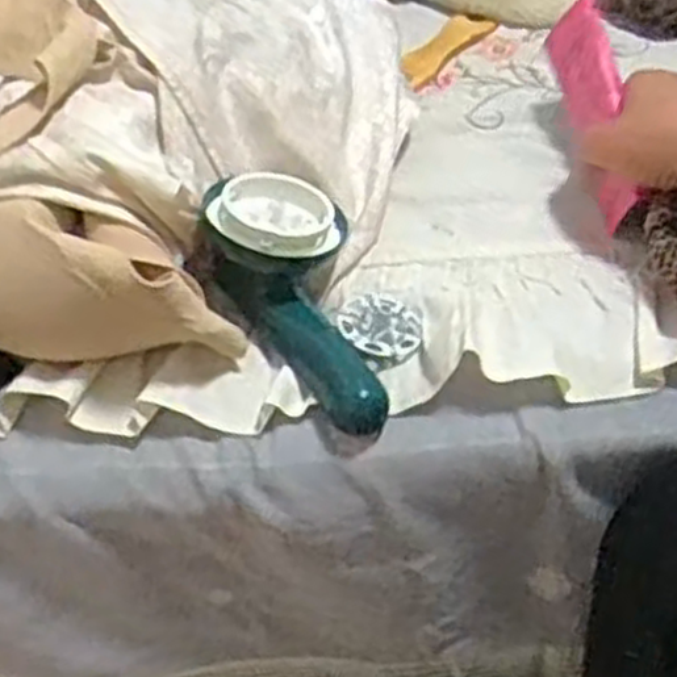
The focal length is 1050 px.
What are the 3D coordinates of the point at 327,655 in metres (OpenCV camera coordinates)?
(-0.004, 0.188, 0.639)

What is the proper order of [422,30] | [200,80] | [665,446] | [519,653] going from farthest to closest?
[422,30]
[519,653]
[200,80]
[665,446]

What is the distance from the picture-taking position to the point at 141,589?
1.937 feet

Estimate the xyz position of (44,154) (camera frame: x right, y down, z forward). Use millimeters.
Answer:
(-140, -90, 523)

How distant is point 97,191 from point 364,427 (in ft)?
0.57

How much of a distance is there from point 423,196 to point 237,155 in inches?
4.69

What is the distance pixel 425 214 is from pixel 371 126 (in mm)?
63

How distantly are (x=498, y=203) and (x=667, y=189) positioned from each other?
0.12 meters

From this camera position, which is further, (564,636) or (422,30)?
(422,30)

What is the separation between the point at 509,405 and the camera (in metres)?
0.52

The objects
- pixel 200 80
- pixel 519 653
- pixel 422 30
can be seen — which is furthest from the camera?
pixel 422 30

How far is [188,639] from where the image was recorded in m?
0.63

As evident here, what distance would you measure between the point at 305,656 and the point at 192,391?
20.4 cm

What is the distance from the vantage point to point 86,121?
539 millimetres

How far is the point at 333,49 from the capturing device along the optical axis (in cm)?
63.8

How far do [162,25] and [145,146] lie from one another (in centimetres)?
7.7

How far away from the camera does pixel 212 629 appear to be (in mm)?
622

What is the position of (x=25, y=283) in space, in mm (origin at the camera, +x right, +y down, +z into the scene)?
(-143, -26, 506)

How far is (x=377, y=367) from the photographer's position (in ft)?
1.75

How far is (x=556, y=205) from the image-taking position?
0.62 meters

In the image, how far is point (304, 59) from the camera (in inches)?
24.03

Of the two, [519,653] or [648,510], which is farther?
[519,653]

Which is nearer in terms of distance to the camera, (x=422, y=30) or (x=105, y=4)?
(x=105, y=4)
